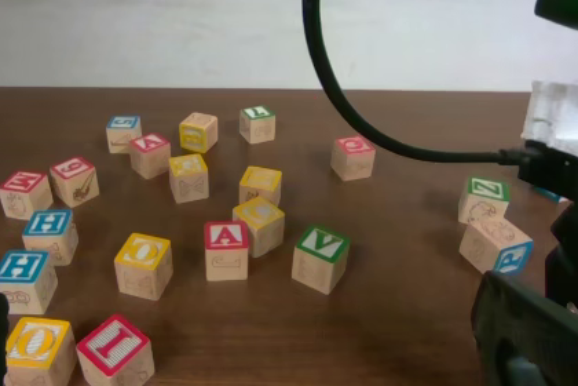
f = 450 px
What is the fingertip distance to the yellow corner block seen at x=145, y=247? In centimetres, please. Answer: 22.5 cm
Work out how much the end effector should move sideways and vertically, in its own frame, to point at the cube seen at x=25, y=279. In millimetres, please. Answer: 128 mm to the left and 127 mm down
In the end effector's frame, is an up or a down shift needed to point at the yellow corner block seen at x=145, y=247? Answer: down
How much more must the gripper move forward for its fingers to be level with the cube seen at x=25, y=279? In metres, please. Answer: 0.147 m
